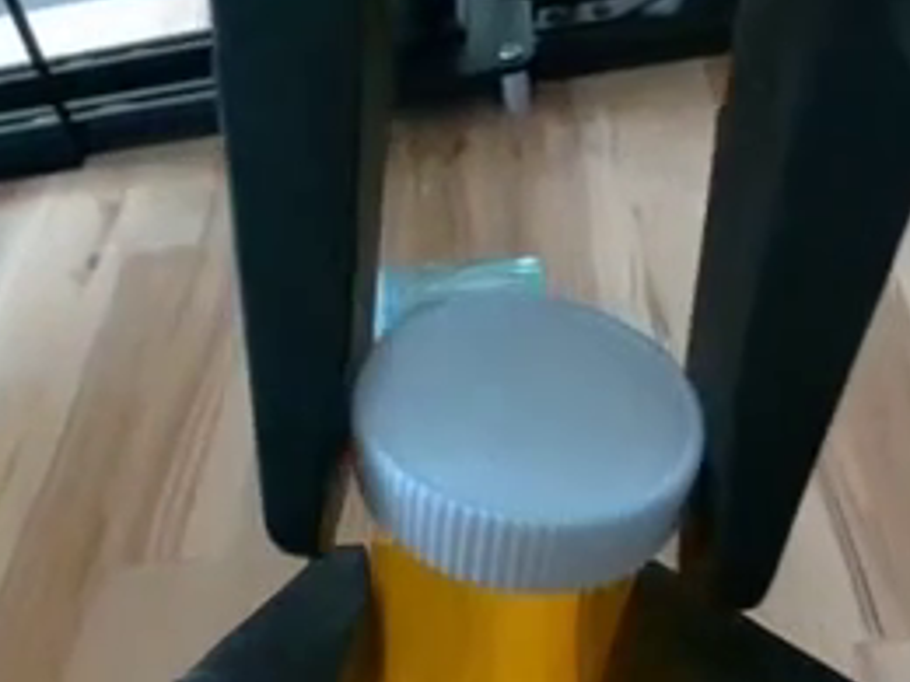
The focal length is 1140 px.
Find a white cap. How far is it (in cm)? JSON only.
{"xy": [526, 414], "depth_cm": 8.7}
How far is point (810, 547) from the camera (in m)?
0.322
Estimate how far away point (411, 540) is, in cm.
8.4
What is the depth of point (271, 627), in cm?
8.6
